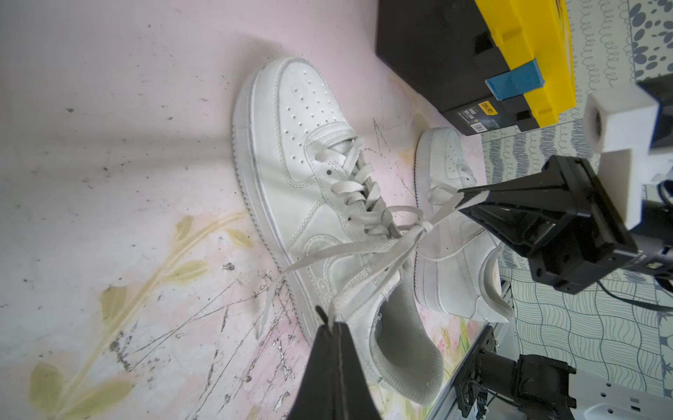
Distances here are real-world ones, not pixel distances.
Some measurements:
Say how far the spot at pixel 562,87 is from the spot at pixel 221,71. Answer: 47.7 cm
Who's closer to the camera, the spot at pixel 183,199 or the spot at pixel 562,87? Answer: The spot at pixel 183,199
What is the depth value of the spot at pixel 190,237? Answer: 17.9 cm
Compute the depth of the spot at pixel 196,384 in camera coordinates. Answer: 17.6 cm
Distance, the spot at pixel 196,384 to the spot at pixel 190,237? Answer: 10.3 cm
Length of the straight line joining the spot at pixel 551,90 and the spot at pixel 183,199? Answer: 51.3 cm
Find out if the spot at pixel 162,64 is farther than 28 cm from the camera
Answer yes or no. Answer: No
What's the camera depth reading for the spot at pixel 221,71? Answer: 20.1 cm
